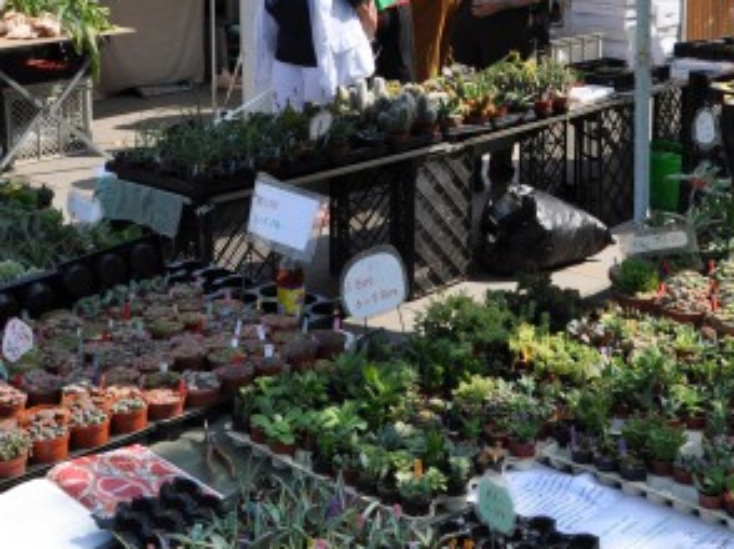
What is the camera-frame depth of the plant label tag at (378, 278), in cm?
338.5
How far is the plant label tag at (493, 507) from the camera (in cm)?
257.8
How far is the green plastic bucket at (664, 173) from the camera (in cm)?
683.2
